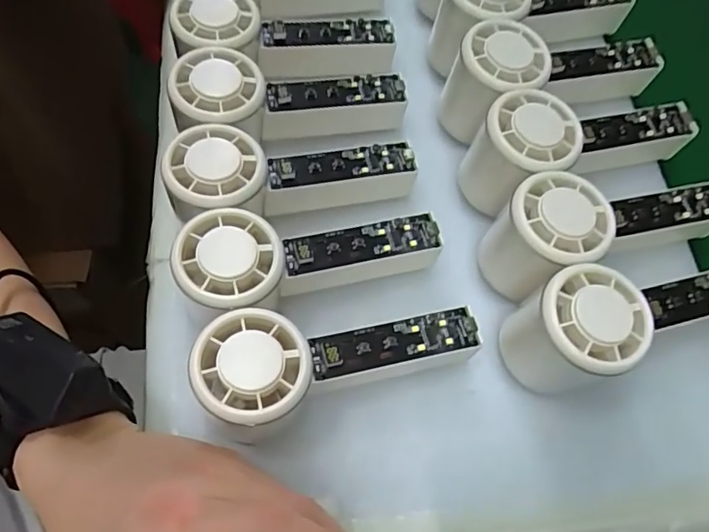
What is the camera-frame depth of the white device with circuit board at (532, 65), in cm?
36.0
